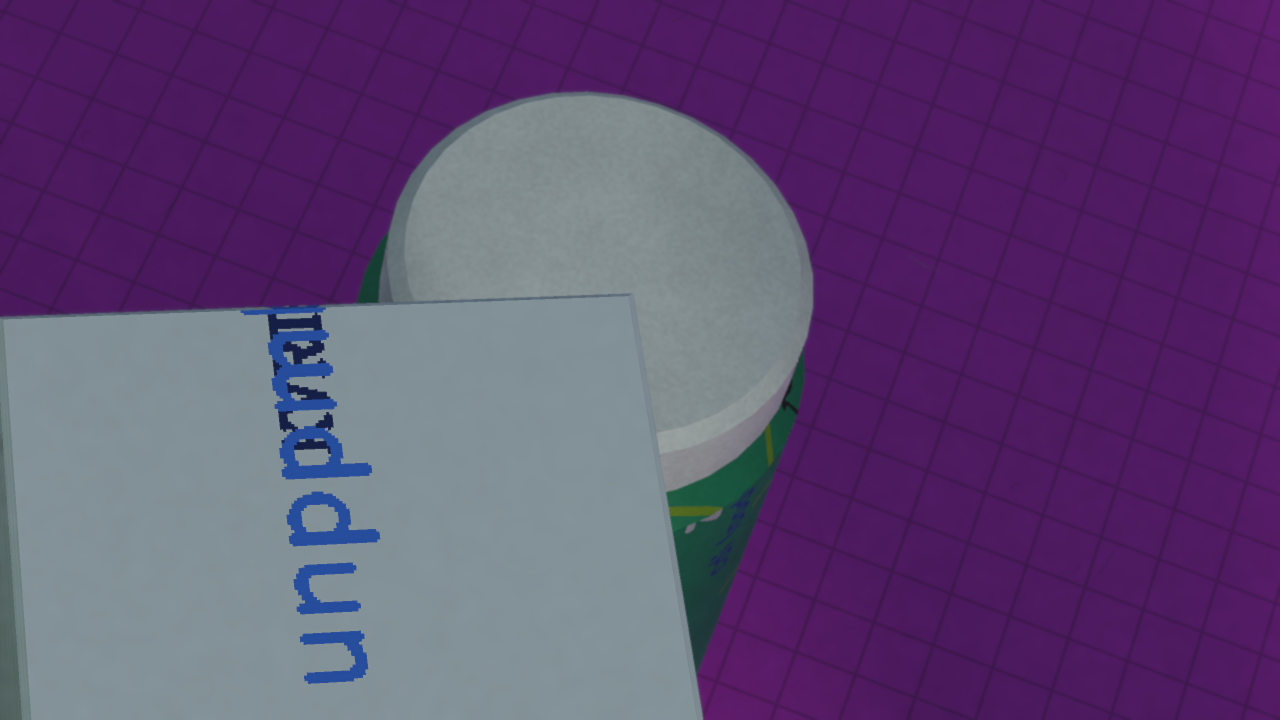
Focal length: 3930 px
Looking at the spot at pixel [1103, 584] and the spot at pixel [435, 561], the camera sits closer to the spot at pixel [435, 561].
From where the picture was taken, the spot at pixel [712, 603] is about 54 centimeters away.
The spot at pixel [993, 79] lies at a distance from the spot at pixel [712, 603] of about 17 centimeters.
